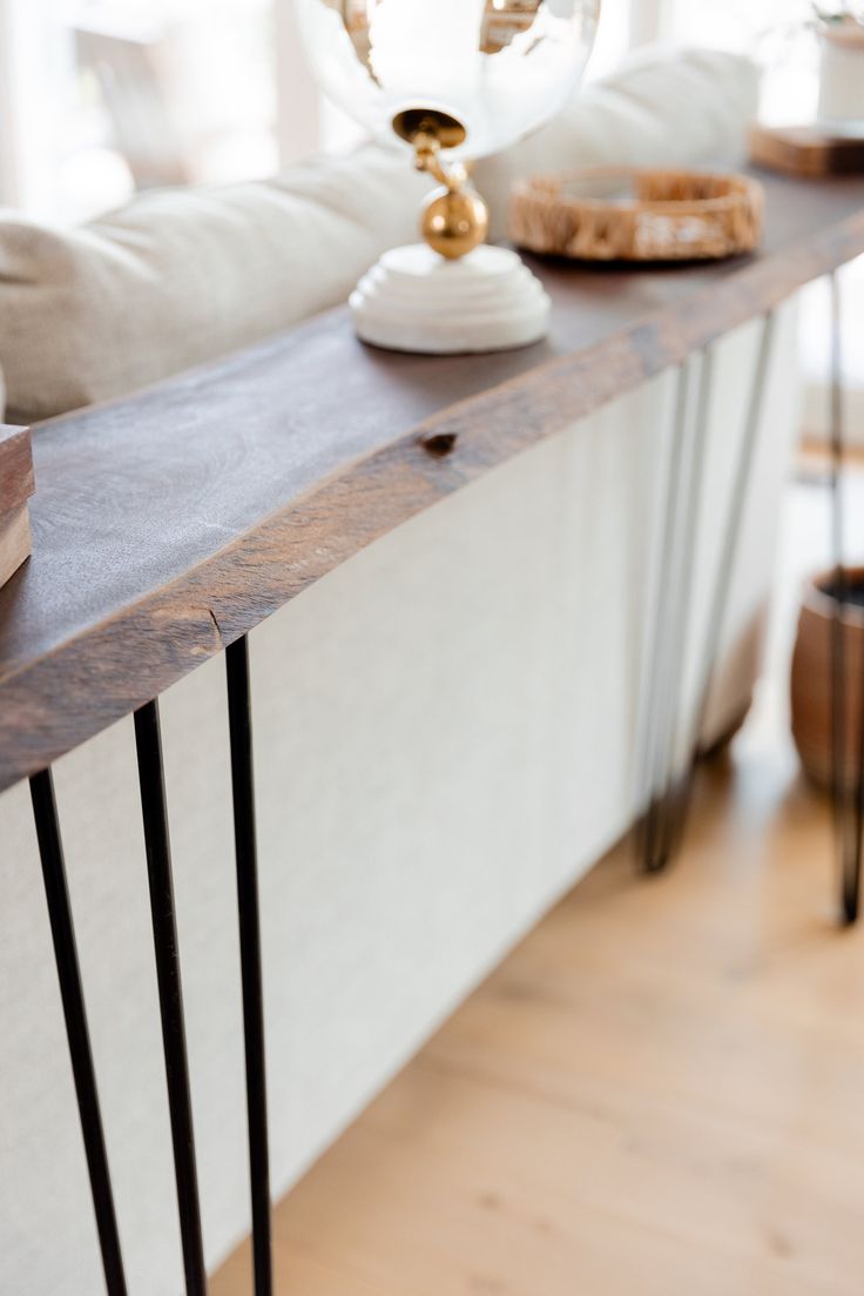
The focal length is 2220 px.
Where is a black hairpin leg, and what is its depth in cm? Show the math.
Location: (724, 568)
Opposite edges: (677, 840), (771, 311)
Span in the image = √((771 - 677)² + (840 - 311)²) = 537 px
Real span ≈ 62.7 cm
Distance from the camera = focal length × real span / span in the image = 2220 × 62.7 / 537 = 259.2 cm
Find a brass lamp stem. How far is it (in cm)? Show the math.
Location: (449, 203)
Opposite edges: (424, 129), (465, 255)
Span in the image = √((465 - 424)² + (255 - 129)²) = 133 px
Real span ≈ 10.6 cm
Distance from the camera = focal length × real span / span in the image = 2220 × 10.6 / 133 = 176.9 cm
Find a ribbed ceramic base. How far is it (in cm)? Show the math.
Location: (451, 303)
Opposite edges: (350, 301), (549, 303)
Span in the image = √((549 - 350)² + (303 - 301)²) = 199 px
Real span ≈ 15.9 cm
Distance from the camera = focal length × real span / span in the image = 2220 × 15.9 / 199 = 177.4 cm
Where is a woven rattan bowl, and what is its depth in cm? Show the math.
Location: (638, 214)
Opposite edges: (511, 214), (762, 214)
Span in the image = 762 - 511 = 251 px
Real span ≈ 23.1 cm
Distance from the camera = focal length × real span / span in the image = 2220 × 23.1 / 251 = 204.3 cm
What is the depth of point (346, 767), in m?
1.926
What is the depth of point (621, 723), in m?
2.492
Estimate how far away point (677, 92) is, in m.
2.499
